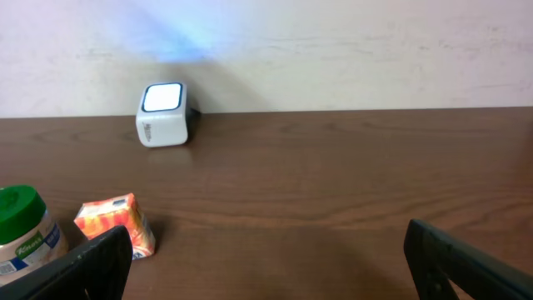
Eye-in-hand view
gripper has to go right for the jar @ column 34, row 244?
no

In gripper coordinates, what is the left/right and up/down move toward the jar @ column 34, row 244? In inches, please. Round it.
The sideways and vertical offset from the gripper's axis to the jar @ column 34, row 244 is 9 in to the left and 5 in down.

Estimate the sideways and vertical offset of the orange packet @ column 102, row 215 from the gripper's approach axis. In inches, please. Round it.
The gripper should go 6 in to the left and 4 in down.

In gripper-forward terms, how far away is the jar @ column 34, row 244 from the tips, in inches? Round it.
Estimated 5 in.

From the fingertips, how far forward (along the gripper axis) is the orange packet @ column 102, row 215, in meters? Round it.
That'd be 0.13 m.

